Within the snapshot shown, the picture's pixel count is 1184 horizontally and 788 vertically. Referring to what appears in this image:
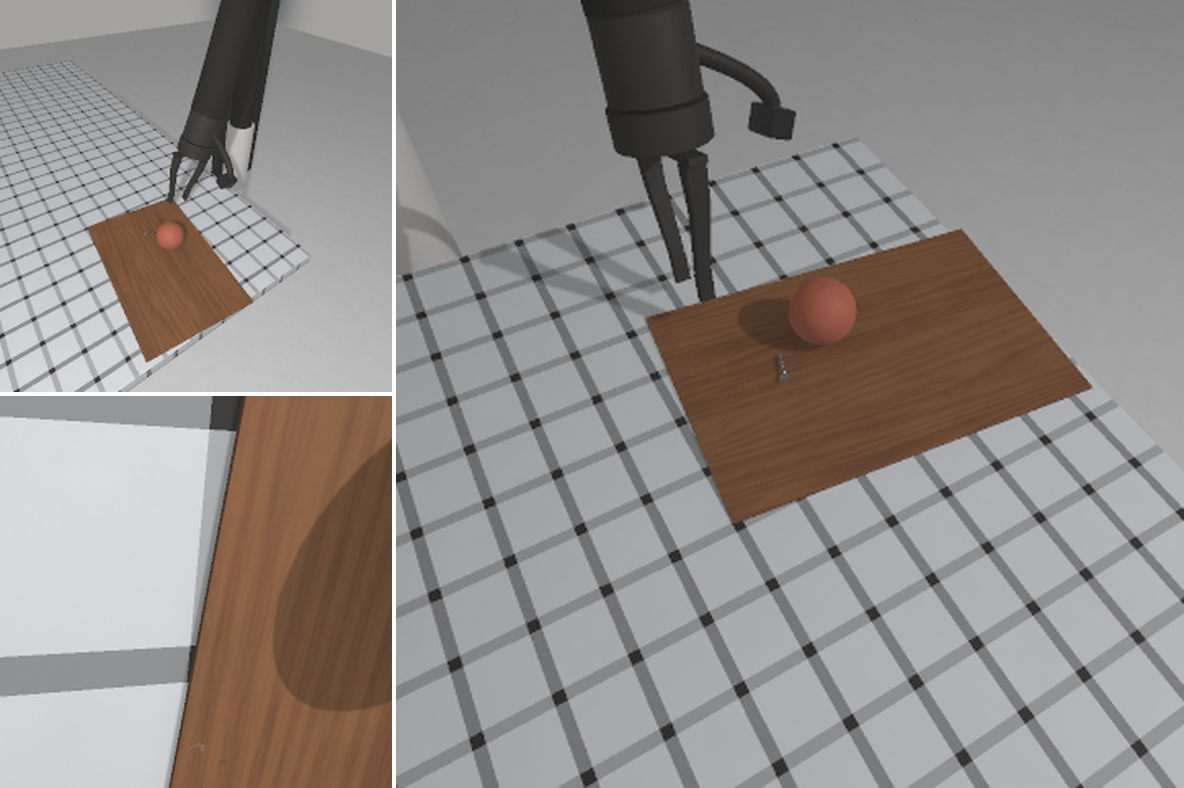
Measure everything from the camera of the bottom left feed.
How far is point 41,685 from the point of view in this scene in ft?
0.411

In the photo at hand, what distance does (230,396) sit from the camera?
12.0 cm

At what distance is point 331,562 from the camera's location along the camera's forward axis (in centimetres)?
13.6

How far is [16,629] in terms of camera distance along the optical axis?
120mm

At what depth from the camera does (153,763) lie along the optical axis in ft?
0.458

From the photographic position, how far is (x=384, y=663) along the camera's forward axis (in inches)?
5.91

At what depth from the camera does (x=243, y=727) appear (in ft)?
0.468
